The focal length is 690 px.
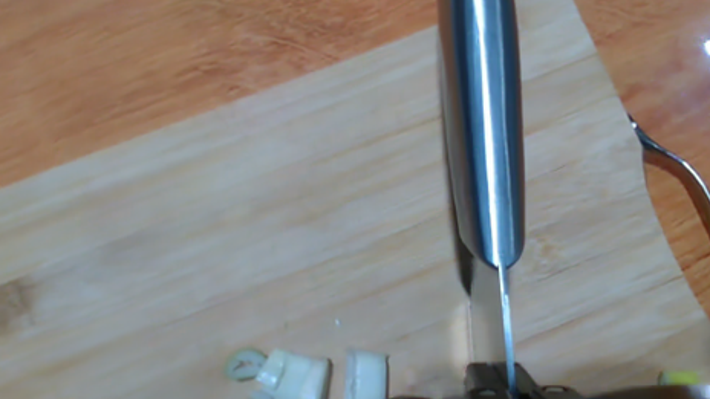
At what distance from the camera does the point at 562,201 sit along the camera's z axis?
273mm

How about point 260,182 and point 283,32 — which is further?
point 283,32

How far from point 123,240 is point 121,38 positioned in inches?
3.62

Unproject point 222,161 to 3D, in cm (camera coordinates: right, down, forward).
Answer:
(-5.3, -1.5, 27.9)

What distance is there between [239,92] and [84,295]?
103mm

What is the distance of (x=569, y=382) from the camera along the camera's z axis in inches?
10.19

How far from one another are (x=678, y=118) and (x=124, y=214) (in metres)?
0.232

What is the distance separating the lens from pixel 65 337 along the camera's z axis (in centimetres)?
26.6

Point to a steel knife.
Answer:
[482,113]

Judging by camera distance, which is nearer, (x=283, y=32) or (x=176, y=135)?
(x=176, y=135)

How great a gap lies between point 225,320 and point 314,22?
0.437ft

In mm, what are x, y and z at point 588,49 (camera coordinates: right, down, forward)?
(96, -62, 284)

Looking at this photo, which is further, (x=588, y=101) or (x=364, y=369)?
(x=588, y=101)

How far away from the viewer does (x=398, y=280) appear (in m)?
0.268

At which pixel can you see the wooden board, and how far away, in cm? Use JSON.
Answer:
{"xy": [155, 282], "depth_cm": 26.9}

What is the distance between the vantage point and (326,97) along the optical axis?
0.284 m

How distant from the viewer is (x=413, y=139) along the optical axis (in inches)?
10.98

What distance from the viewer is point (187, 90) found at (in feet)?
0.984

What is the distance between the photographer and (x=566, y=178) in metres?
0.274
